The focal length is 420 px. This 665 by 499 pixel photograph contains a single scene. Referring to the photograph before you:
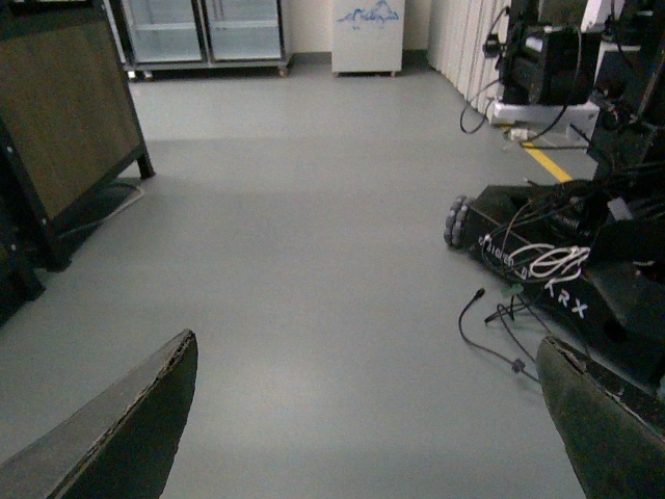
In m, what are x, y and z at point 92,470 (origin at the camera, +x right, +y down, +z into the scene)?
(-0.037, 0.033, 0.063)

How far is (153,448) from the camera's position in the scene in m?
0.080

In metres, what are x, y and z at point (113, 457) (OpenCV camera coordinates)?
(-0.036, 0.034, 0.068)

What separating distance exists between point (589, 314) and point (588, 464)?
2.725 feet

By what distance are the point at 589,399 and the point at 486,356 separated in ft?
2.728

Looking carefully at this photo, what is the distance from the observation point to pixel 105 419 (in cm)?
6.9

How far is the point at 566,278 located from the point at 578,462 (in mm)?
845

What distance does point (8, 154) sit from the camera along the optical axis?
1.026 metres

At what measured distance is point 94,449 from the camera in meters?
0.063

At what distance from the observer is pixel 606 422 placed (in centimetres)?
7.7

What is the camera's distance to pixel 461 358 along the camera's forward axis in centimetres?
84.3

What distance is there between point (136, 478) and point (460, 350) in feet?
2.813

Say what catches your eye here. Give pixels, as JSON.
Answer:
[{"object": "stand", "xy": [62, 113]}]

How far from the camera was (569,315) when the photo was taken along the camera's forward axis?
826 millimetres

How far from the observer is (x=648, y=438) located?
0.068 metres
